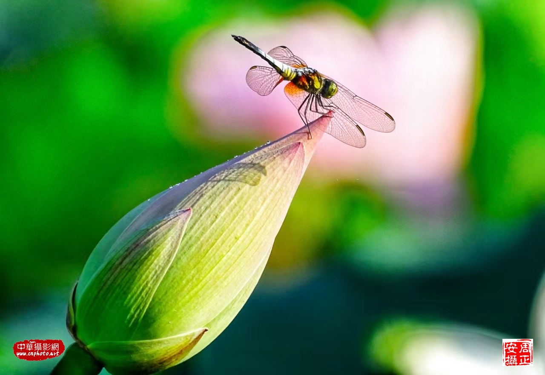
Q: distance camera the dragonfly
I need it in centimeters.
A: Maybe 20.1 cm.
